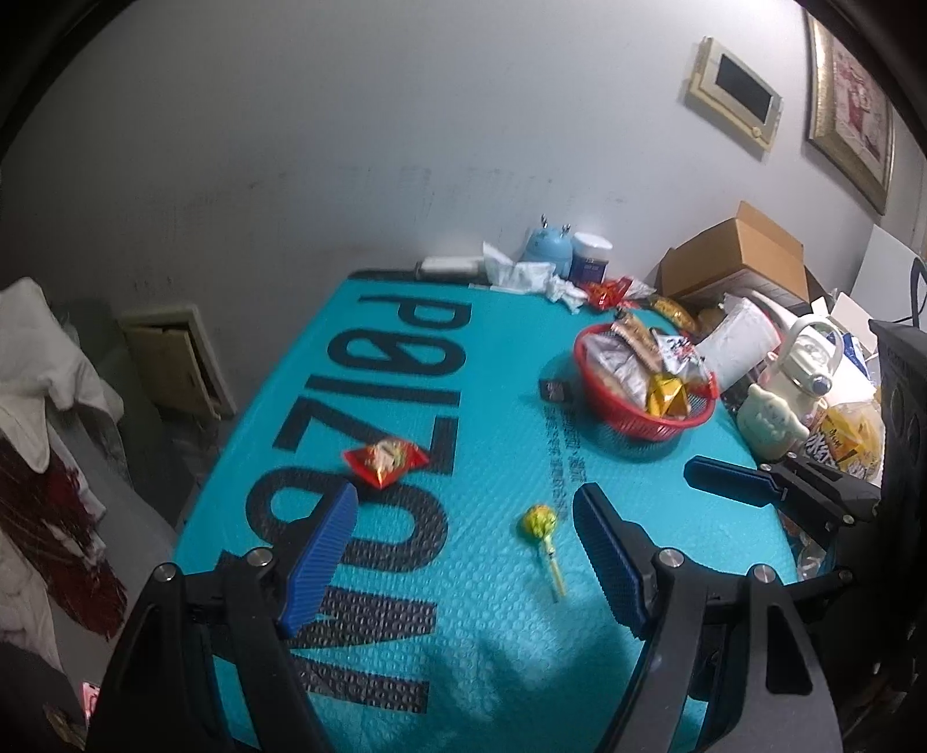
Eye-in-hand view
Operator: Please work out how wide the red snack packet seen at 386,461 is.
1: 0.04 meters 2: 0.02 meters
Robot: 1: 0.04 meters
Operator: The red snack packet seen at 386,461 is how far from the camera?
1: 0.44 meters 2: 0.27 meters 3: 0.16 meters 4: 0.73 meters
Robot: 2: 0.27 meters
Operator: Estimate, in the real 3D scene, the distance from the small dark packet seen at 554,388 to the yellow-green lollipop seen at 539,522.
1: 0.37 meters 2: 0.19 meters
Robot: 2: 0.19 meters
